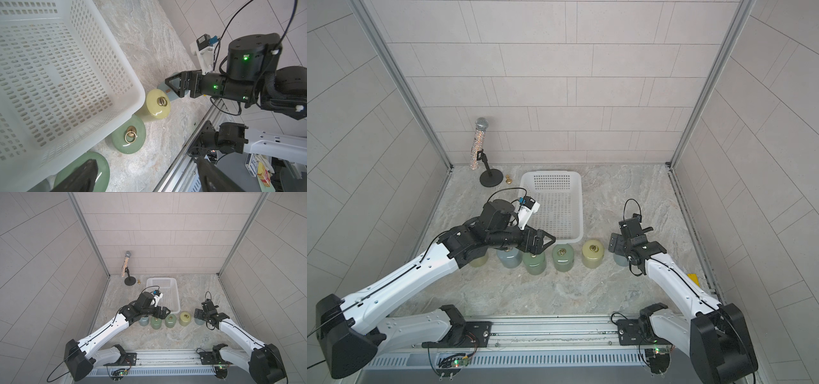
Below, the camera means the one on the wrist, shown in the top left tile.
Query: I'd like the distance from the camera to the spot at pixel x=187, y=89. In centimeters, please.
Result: 31.2cm.
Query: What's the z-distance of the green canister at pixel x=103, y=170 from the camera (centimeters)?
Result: 17.7cm.
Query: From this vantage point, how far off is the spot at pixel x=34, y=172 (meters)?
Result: 0.127m.
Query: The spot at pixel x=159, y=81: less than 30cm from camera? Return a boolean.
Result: False
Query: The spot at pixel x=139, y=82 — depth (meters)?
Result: 0.253m.
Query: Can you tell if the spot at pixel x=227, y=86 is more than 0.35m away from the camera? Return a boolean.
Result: False
